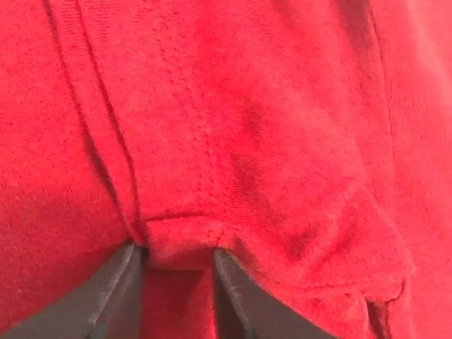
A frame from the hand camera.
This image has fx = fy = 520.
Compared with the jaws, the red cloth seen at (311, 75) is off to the right.
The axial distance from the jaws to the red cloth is 3.7cm.
